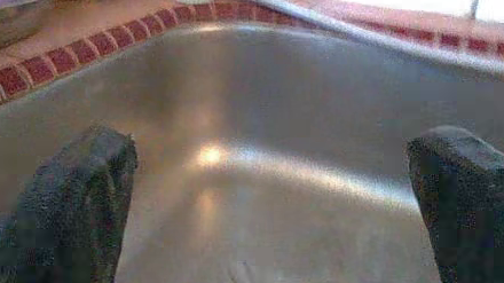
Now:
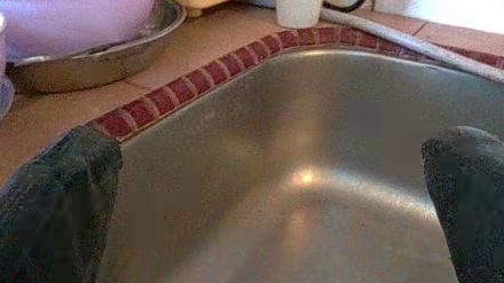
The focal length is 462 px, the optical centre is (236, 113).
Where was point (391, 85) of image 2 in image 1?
[287, 56]
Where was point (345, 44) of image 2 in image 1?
[243, 19]
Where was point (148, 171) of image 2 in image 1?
[23, 144]
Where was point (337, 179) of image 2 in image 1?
[242, 156]
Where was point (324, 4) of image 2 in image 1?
out of view
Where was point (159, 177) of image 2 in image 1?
[38, 151]
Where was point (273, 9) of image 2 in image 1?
out of view
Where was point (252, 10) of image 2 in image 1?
out of view
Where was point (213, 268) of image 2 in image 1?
hidden
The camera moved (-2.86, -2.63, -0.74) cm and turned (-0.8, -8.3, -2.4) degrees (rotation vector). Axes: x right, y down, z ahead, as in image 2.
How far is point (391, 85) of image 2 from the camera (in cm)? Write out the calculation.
Same point in image 1: (287, 56)
Lens distortion: small
With the camera's turn undone = (287, 56) rotated by (0.8, 8.3, 2.4) degrees = (359, 51)
Parallax in y = 51 - 85 = -34 px
Pixels from centre = 51 - 113 = -62 px
Depth = (focal length * move down - pixels from centre * move ahead) / parallax = (462 * (-2.63) - (-62) * (-0.74)) / (-34) = (-1215.06 - 45.88) / (-34) = -1260.94 / (-34) = 37.1 cm
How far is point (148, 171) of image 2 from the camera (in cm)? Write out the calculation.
Same point in image 1: (23, 144)
Lens distortion: small
With the camera's turn undone = (23, 144) rotated by (0.8, 8.3, 2.4) degrees = (99, 129)
Parallax in x = 99 - 148 = -49 px
Pixels from centre = 99 - 236 = -137 px
Depth = (focal length * move right - pixels from centre * move ahead) / parallax = (462 * (-2.86) - (-137) * (-0.74)) / (-49) = (-1321.32 - 101.38) / (-49) = -1422.7 / (-49) = 29.0 cm
